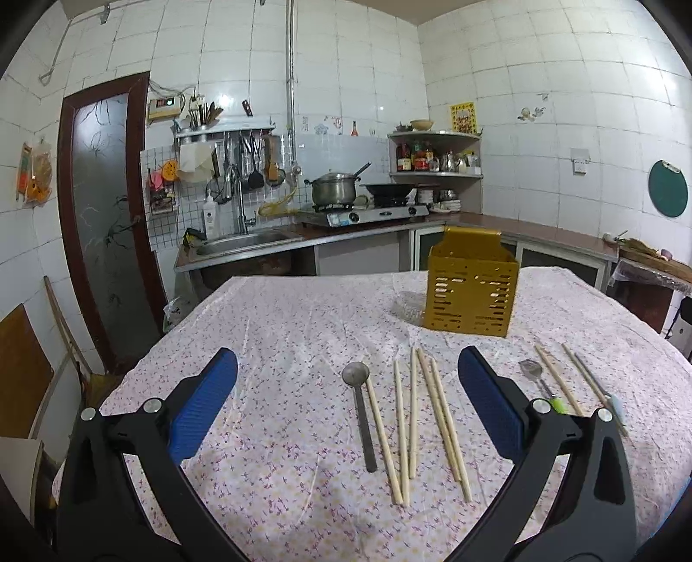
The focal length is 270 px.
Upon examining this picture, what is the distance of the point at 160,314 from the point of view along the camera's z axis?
1381mm

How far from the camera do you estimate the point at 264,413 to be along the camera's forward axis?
0.902ft

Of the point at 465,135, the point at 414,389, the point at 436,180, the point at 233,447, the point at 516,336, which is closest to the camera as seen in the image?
the point at 233,447

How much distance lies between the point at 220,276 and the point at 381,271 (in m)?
0.883

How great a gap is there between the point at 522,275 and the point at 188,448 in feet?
2.631

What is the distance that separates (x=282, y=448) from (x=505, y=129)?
223.2cm

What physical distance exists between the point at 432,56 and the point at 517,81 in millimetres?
934

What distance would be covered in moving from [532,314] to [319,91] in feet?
6.056

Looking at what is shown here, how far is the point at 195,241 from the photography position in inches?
49.88

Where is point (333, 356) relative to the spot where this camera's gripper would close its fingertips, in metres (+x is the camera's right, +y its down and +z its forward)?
(-0.018, 0.084, 0.255)

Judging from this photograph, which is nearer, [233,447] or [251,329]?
[233,447]

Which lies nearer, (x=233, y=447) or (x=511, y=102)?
(x=233, y=447)

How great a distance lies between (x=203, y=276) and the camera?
101.5 cm

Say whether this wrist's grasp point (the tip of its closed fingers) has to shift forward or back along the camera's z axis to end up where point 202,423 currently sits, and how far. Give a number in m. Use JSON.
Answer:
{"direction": "back", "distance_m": 0.059}

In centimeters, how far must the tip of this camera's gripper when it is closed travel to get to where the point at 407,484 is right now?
17.1

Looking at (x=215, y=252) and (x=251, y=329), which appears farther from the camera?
(x=215, y=252)

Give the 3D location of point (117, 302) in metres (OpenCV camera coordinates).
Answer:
(-1.433, 0.167, 1.220)

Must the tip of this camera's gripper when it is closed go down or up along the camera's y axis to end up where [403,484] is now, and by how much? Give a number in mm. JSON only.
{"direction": "down", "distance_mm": 154}

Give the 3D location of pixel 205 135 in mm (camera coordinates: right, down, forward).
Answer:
(-783, -780, 1192)

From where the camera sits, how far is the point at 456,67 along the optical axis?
1.646m

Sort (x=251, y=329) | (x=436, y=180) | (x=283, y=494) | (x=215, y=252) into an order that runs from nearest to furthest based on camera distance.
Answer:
(x=283, y=494) < (x=251, y=329) < (x=215, y=252) < (x=436, y=180)

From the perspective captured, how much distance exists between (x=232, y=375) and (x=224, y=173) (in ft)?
5.072

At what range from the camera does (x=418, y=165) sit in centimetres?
189.1

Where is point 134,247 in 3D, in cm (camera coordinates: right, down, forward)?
(-124.8, -16.6, 121.3)

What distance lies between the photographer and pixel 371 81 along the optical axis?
1.712 meters

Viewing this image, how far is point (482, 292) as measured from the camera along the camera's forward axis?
39.0 cm

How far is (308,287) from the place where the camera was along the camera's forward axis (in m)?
0.645
